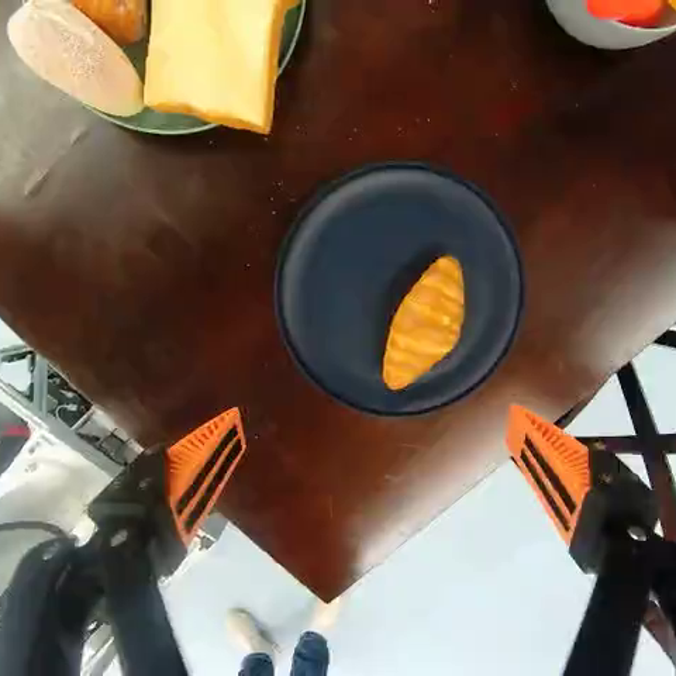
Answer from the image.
- If you rescaled a life-size picture of the round dark blue plate near <372, 231> to the real size of the golden ridged croissant, would it get bigger?
- No.
- Suppose the golden ridged croissant gets the label 'larger item' and the round dark blue plate near <372, 231> gets 'smaller item'. Is that labeling mistaken?
- Yes.
